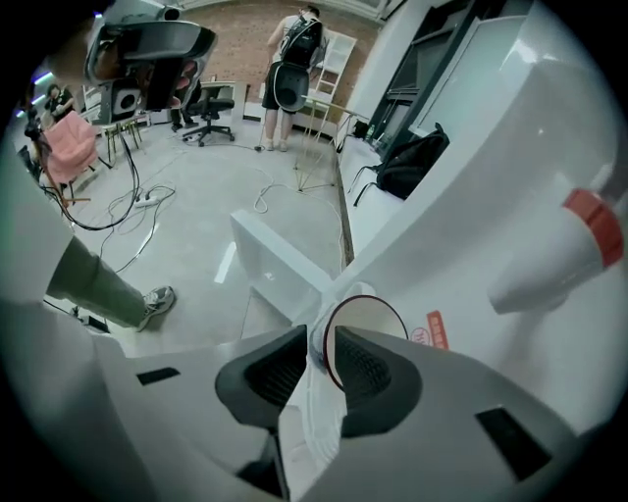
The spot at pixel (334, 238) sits 105.2 centimetres from the camera.
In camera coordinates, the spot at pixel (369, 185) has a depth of 89.5 centimetres.
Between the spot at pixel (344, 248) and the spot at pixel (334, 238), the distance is 10.5 centimetres.
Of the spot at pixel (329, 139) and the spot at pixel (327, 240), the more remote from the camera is the spot at pixel (329, 139).
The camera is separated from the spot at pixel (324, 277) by 32.9 centimetres.
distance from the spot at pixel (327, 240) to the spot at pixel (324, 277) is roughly 70.4 centimetres
